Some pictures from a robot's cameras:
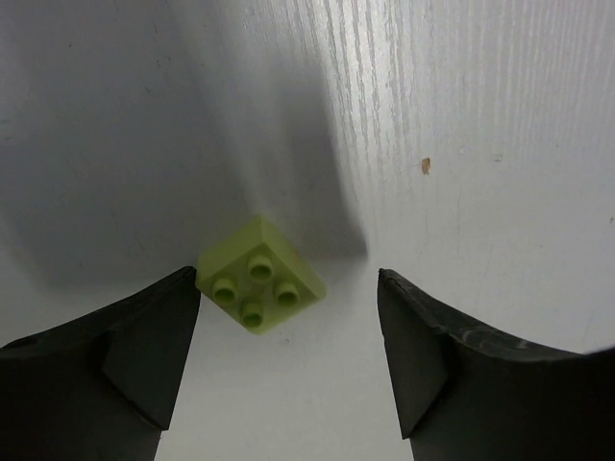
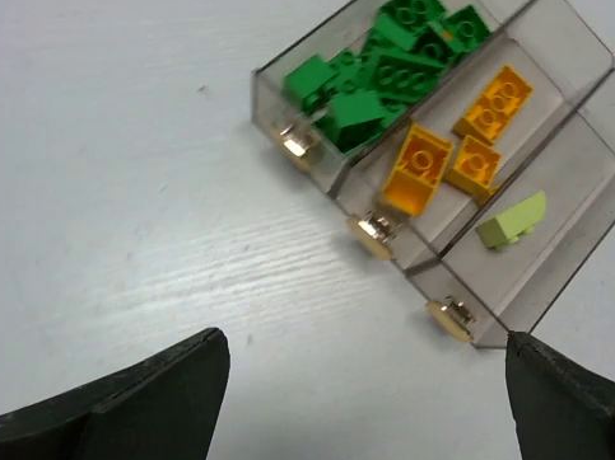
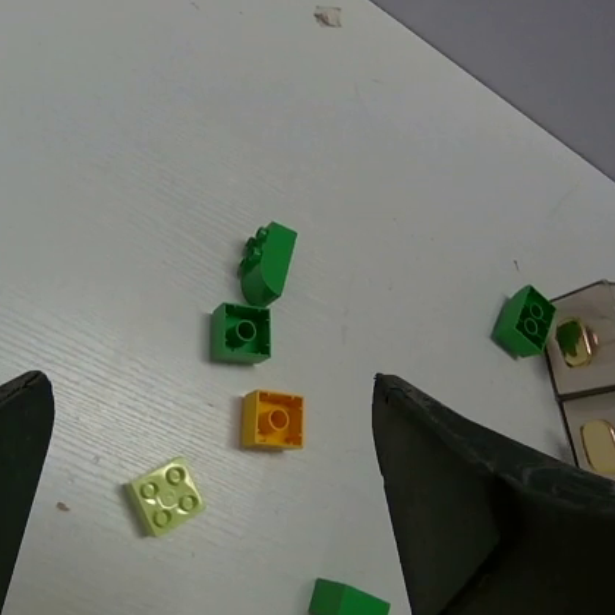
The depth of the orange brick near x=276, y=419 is 35 cm.
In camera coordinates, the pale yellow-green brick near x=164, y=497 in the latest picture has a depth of 31 cm.
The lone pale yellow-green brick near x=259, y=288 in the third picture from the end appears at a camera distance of 14 cm.
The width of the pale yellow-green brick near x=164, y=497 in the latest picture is 3 cm.
